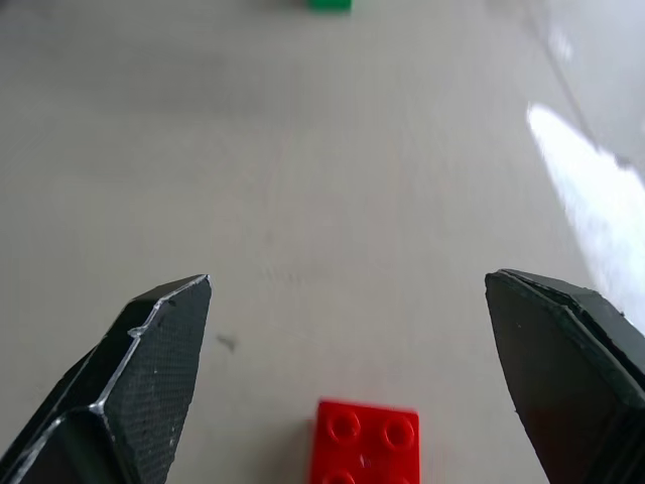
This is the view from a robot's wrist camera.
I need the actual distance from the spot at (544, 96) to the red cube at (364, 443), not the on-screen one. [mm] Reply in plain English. Measured point to point, the spot at (544, 96) and the red cube at (364, 443) are 256 millimeters apart.
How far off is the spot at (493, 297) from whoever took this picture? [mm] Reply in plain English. The camera sees the spot at (493, 297) at a depth of 97 millimeters.
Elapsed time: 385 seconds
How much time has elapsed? 385 seconds have elapsed.
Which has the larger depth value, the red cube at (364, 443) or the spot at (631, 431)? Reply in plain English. Of the red cube at (364, 443) and the spot at (631, 431), the camera is farther from the red cube at (364, 443).
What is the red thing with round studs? A toy building brick
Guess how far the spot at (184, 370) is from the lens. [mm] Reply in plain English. In this image, the depth of the spot at (184, 370) is roughly 84 millimeters.
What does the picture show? Two dark gripper fingers are open above a plain grey surface, with a red toy brick at the bottom edge and part of a green object at the top.
